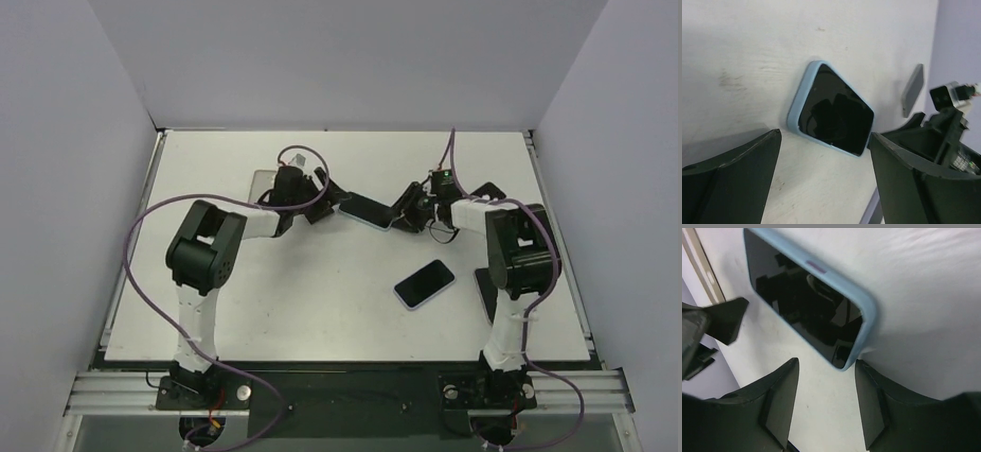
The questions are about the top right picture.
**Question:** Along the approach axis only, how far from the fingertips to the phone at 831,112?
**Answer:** 0.043 meters

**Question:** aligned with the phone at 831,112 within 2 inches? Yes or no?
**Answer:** yes

